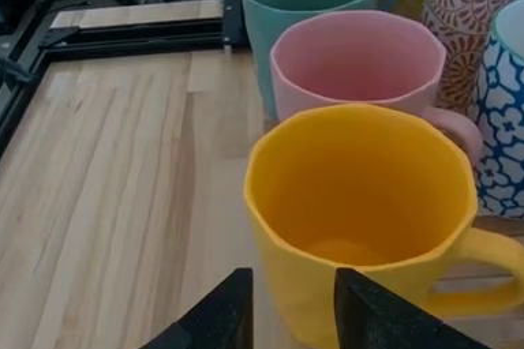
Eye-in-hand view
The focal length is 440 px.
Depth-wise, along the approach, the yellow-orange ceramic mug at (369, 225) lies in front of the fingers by 12.4 cm.
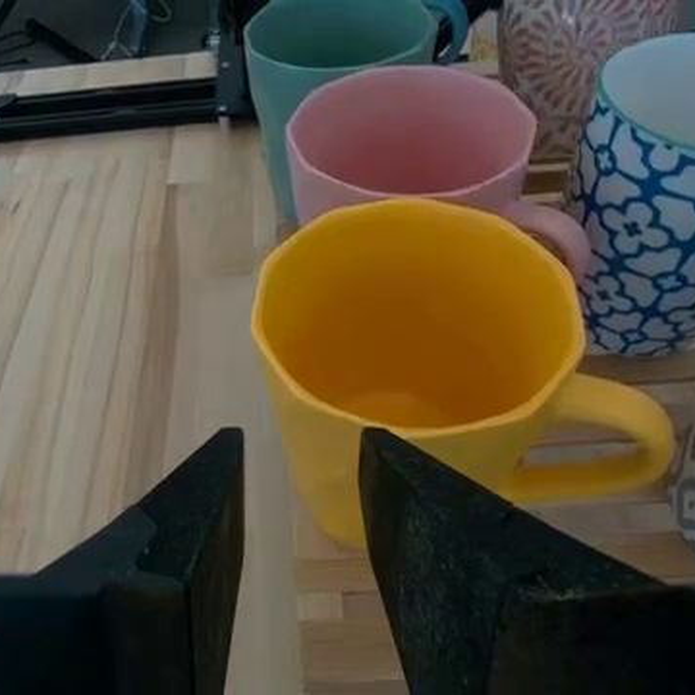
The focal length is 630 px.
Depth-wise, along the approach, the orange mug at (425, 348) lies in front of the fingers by 11.9 cm.
